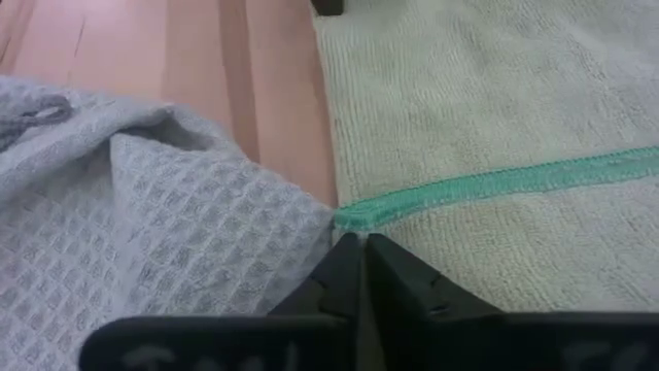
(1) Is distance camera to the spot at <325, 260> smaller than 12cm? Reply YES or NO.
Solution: YES
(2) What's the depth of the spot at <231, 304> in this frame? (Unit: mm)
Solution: 94mm
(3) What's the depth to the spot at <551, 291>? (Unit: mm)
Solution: 106mm
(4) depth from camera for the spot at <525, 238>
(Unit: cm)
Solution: 11.4cm
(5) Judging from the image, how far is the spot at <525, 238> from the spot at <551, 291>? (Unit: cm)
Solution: 1.8cm
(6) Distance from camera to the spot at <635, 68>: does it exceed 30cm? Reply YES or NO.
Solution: NO
